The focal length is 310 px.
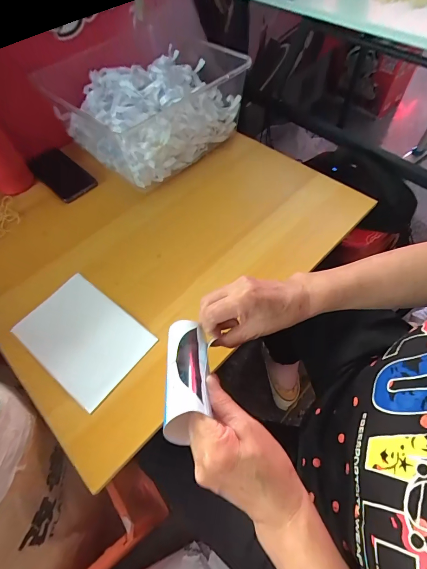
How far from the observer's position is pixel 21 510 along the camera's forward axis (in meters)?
0.370

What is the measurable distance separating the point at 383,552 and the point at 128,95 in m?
0.663

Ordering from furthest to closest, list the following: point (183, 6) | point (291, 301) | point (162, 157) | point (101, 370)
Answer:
point (183, 6), point (162, 157), point (101, 370), point (291, 301)

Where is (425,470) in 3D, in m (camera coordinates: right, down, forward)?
(0.137, 0.120, 0.197)

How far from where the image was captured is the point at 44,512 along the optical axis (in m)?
0.413

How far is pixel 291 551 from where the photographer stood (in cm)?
23.9

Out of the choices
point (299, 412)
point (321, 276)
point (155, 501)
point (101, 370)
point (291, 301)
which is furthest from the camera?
point (299, 412)

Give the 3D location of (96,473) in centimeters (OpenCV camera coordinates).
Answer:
(-13.2, 21.3, 34.5)

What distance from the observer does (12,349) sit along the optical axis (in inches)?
17.02

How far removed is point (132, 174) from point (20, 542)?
1.796 feet

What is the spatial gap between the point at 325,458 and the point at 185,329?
0.219 meters

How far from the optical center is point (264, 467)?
24.6cm

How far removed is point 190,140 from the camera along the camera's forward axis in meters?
0.592

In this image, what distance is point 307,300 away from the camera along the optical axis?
344mm

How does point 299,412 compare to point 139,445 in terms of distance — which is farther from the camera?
point 299,412

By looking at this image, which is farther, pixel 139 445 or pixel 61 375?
pixel 61 375

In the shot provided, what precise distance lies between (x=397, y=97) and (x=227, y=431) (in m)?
2.327

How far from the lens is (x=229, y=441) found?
248 millimetres

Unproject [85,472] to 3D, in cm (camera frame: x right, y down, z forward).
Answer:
(-14.5, 21.2, 34.4)

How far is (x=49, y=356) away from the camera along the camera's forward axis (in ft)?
1.364

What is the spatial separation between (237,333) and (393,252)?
0.743ft

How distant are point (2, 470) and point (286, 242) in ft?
1.576

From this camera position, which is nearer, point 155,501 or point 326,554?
point 326,554
